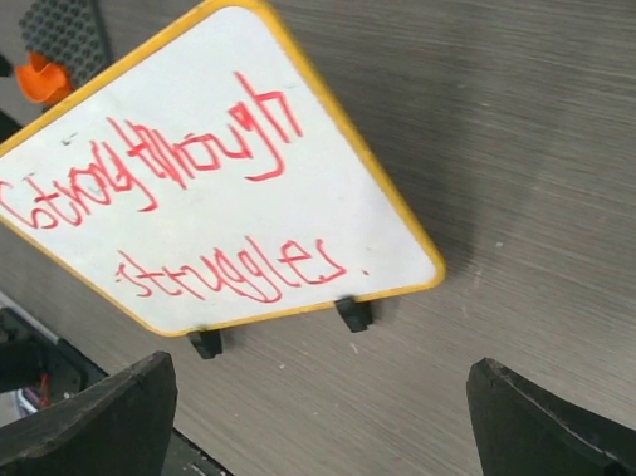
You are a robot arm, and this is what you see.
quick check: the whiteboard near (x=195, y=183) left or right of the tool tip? left
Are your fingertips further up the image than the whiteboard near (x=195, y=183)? no
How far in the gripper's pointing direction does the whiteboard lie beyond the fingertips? around 18.6 cm
